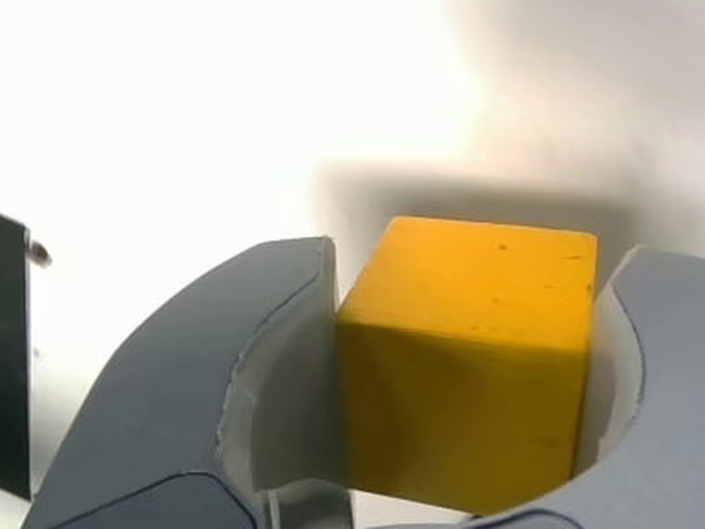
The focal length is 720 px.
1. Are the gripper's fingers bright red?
No, they're grey.
2. nearer the camera? the point at 640,513 or the point at 530,471
point at 640,513
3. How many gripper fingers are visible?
Two.
4. what is distance of the point at 417,334 to the camera
Measure in centimetres. Digits only.
10.7
5. depth of the point at 556,64
Measure in centimetres. Digits only.
16.6
6. Estimate the camera's range to the yellow cube @ 473,363. Measure in centimetres. Digits only.
10.6
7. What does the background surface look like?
It is a plain, bright white surface with some soft shadows.
